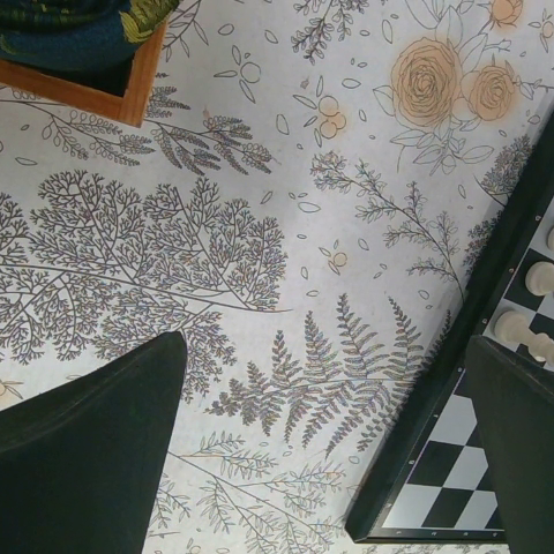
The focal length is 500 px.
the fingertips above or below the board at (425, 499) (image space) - Above.
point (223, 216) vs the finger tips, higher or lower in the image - Higher.
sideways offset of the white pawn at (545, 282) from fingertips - 12.1 cm to the right.
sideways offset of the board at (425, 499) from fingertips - 5.9 cm to the right.
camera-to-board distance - 31.2 cm.
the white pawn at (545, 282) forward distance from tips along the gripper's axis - 9.8 cm.
